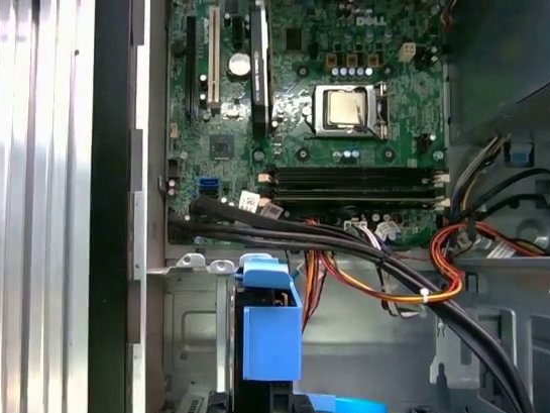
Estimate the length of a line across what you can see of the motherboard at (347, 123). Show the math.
True span ≈ 24.8 cm
Endpoints: (168, 123), (446, 123)
Span in the image = 446 - 168 = 278 px
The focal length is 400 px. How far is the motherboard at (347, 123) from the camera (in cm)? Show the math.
Distance from the camera = focal length · true span / span in the image = 400 · 24.8 / 278 = 35.7 cm
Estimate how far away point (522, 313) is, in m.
0.250
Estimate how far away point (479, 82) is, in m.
0.312
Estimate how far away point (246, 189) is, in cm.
35.2
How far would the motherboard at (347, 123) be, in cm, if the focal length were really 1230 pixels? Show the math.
Distance from the camera = focal length · true span / span in the image = 1230 · 24.8 / 278 = 109.7 cm
